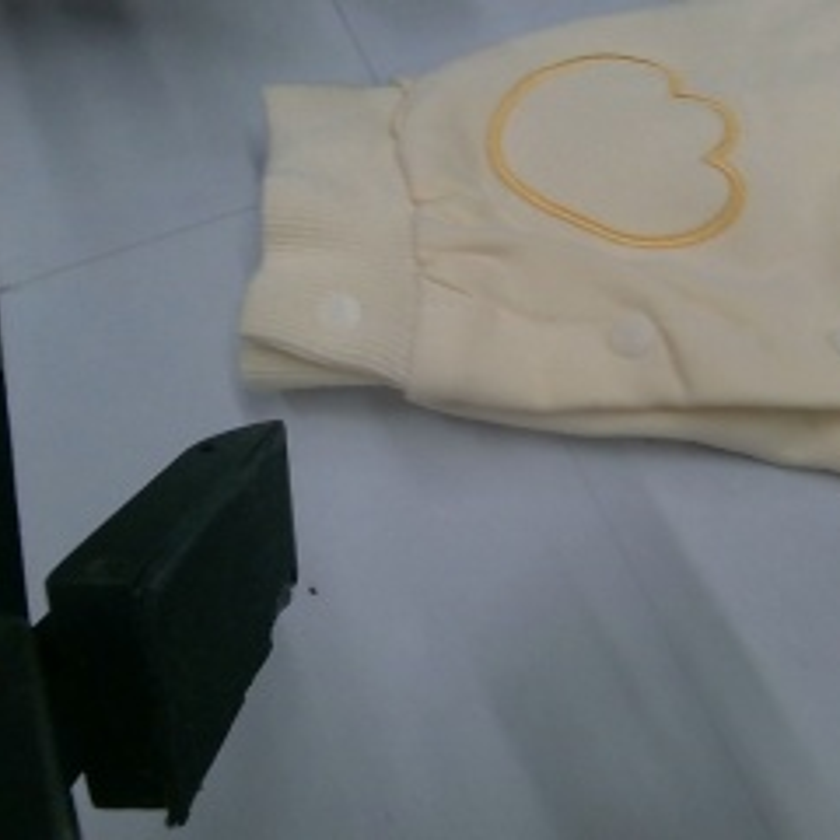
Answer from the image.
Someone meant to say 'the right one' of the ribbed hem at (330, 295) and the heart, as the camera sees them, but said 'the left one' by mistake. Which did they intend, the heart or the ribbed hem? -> the heart
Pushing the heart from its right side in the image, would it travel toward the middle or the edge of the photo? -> the middle
